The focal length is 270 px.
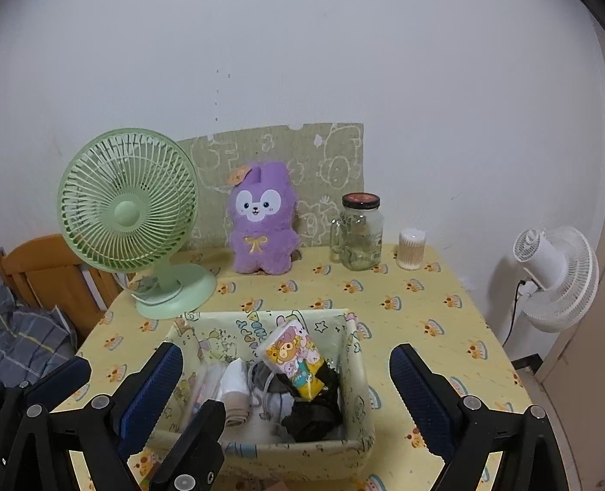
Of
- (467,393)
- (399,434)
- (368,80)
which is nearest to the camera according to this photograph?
(399,434)

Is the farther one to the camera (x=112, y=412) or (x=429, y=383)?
(x=429, y=383)

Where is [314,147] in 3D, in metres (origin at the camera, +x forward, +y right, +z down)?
(0.525, 0.026, -0.203)

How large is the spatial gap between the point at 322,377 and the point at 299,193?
1.337ft

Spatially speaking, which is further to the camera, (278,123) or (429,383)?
(278,123)

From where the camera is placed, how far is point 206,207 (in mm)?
577

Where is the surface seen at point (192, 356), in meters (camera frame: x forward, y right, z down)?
(0.265, -0.125, 0.124)

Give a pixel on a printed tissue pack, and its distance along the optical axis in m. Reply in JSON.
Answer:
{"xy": [296, 356], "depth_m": 0.231}

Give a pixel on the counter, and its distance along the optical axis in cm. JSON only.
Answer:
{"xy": [439, 296], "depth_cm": 42.0}

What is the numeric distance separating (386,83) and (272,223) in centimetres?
38.0

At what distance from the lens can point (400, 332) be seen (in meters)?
0.352

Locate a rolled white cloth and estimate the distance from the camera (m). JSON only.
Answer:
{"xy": [236, 386], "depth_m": 0.237}

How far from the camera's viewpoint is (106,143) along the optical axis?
9.90 inches

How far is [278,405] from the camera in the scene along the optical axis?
0.764ft

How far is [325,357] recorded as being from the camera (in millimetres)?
284

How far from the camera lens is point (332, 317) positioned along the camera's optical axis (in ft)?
0.877

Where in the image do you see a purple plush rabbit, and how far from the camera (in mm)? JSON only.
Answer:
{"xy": [262, 222], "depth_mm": 487}

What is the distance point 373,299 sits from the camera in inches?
16.82

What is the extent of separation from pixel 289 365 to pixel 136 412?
17.7cm

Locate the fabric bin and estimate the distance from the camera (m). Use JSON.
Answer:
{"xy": [357, 447], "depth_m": 0.136}

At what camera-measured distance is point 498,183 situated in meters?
0.541

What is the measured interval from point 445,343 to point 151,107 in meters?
0.711
